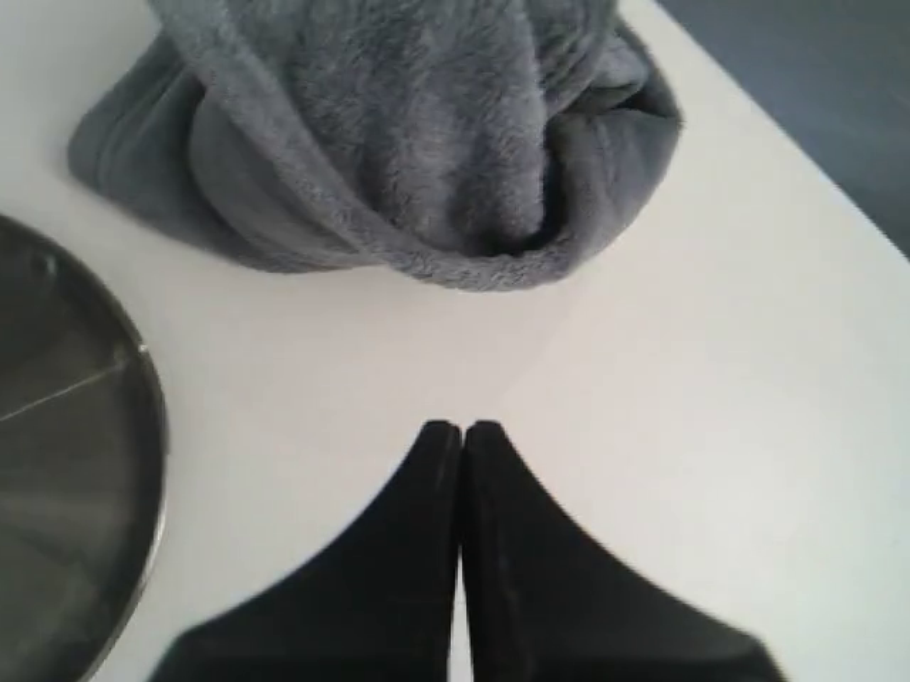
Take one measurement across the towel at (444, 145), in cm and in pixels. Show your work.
True size ~ 26.2 cm
Opposite edges: (70, 145), (674, 145)
Apparent size = 674 - 70 = 604 px
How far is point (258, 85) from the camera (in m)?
0.217
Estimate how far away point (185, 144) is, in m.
0.308
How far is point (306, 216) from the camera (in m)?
0.272
